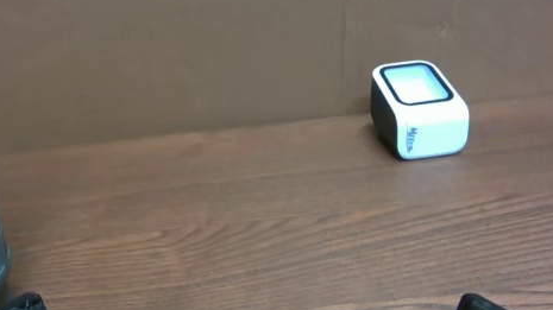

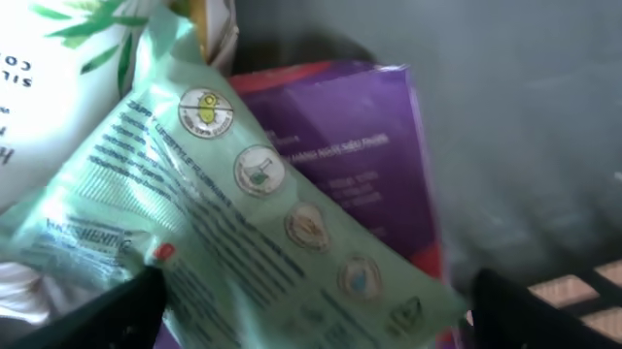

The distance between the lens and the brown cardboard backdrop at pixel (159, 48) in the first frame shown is 57.6 cm.
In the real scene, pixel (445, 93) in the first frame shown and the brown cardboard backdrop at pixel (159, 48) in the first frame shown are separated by 39.9 cm, point to point.
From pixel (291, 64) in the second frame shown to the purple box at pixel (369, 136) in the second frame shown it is 6.5 cm.
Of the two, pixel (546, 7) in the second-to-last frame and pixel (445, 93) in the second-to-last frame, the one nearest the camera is pixel (445, 93) in the second-to-last frame.
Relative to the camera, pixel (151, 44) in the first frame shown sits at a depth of 57.2 cm.
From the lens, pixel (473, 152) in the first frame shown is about 50.4 cm away.
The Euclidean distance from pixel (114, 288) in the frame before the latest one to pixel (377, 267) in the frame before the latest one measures 23.0 cm.
